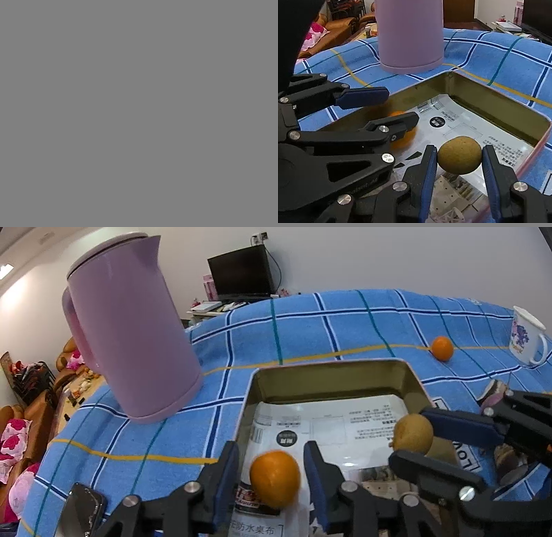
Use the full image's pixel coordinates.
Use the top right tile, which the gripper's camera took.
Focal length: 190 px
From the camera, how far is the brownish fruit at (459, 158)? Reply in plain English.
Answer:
I'd estimate 10.9 cm.
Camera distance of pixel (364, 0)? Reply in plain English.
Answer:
It's roughly 365.9 cm from the lens.
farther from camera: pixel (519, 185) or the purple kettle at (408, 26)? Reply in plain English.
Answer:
The purple kettle at (408, 26) is further.
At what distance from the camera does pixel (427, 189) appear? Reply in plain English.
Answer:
8.3 cm from the camera.
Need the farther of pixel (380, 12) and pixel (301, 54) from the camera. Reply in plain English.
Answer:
That's pixel (301, 54).
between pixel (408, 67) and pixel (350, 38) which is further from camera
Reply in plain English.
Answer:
Probably pixel (350, 38).
